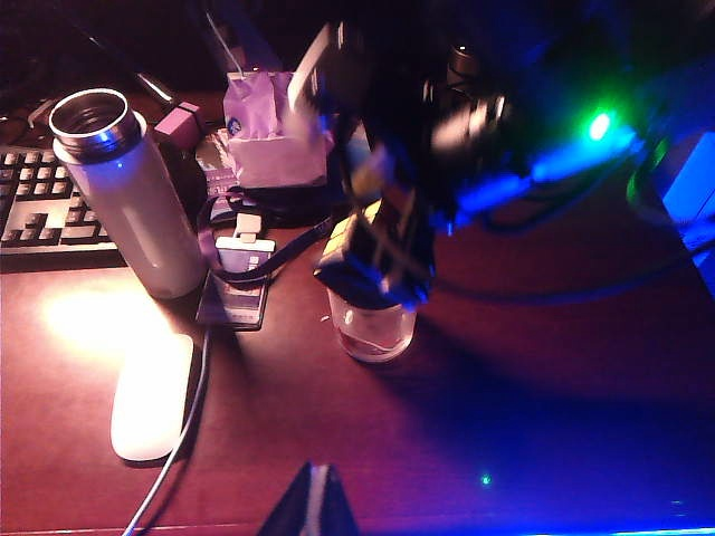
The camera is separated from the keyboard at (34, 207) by 54.5 cm.
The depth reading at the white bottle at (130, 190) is 39.2 cm.
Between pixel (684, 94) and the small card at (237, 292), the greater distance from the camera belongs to the small card at (237, 292).
